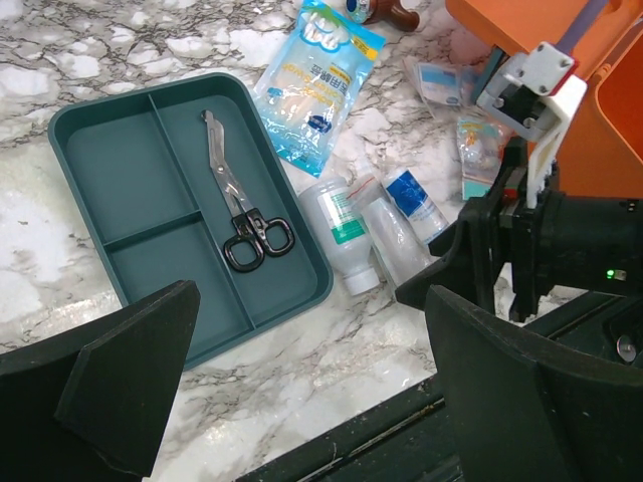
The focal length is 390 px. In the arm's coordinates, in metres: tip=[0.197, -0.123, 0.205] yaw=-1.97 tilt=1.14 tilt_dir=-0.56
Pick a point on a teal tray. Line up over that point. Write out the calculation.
Teal tray: pixel (131, 150)
Going straight down, the gripper lands at: (241, 321)
Error right in the picture ≈ -0.097 m
Error up in the picture ≈ 0.137 m
Picture right, in the arm's axes = (cos(yaw), sin(yaw)) = (cos(-1.97), sin(-1.97)) = (-0.389, -0.921)
Picture up, in the arm's axes = (-sin(yaw), cos(yaw)) = (0.921, -0.389)
Move = error right × picture right + error up × picture up = -0.097 × (-0.389, -0.921) + 0.137 × (0.921, -0.389) = (0.164, 0.036) m
Target = tip + move = (0.197, -0.123) + (0.164, 0.036) = (0.361, -0.087) m
Distance to move = √(0.164² + 0.036²) = 0.168 m
Lined up to begin with (within 0.02 m)? 0.168 ≥ 0.02, so no
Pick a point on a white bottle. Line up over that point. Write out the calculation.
White bottle: pixel (343, 236)
Going straight down, the gripper lands at: (241, 321)
Error right in the picture ≈ 0.076 m
Error up in the picture ≈ 0.068 m
Picture right, in the arm's axes = (cos(yaw), sin(yaw)) = (cos(-1.97), sin(-1.97)) = (-0.389, -0.921)
Picture up, in the arm's axes = (-sin(yaw), cos(yaw)) = (0.921, -0.389)
Move = error right × picture right + error up × picture up = 0.076 × (-0.389, -0.921) + 0.068 × (0.921, -0.389) = (0.033, -0.096) m
Target = tip + move = (0.197, -0.123) + (0.033, -0.096) = (0.230, -0.219) m
Distance to move = √(0.033² + (-0.096)²) = 0.102 m
Lined up to begin with (within 0.02 m)? 0.102 ≥ 0.02, so no
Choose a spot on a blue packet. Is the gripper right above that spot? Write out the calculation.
Blue packet: pixel (306, 89)
Going straight down, the gripper lands at: (241, 321)
Error right in the picture ≈ 0.050 m
Error up in the picture ≈ 0.218 m
Picture right, in the arm's axes = (cos(yaw), sin(yaw)) = (cos(-1.97), sin(-1.97)) = (-0.389, -0.921)
Picture up, in the arm's axes = (-sin(yaw), cos(yaw)) = (0.921, -0.389)
Move = error right × picture right + error up × picture up = 0.050 × (-0.389, -0.921) + 0.218 × (0.921, -0.389) = (0.181, -0.131) m
Target = tip + move = (0.197, -0.123) + (0.181, -0.131) = (0.378, -0.254) m
Distance to move = √(0.181² + (-0.131)²) = 0.223 m
Lined up (within 0.02 m)? 0.223 ≥ 0.02, so no
